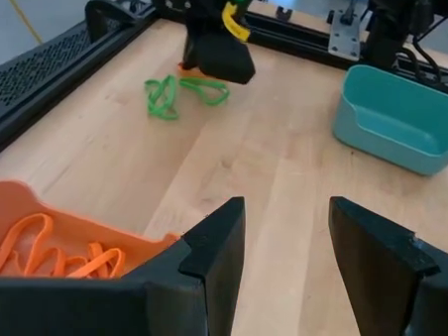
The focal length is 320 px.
The gap from the gripper tips to the orange basket located at (1,202) is around 21.5 centimetres.
Taken left-right from the claw, the teal basket located at (404,122) is located 18.7 centimetres right.
The along-axis distance from the fingertips to the teal basket located at (404,122) works out to 33.0 centimetres.
